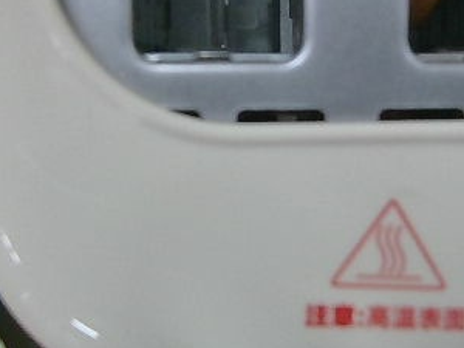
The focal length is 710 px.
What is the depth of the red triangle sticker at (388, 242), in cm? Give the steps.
Real size ≈ 1.4 cm
Endpoints: (388, 201), (388, 288)
Size in the image = 288 - 201 = 87 px
Distance from the camera = focal length * real size / size in the image = 710 * 1.4 / 87 = 11.4 cm
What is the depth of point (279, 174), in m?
0.109
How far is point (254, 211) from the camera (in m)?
0.109
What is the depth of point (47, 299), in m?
0.111
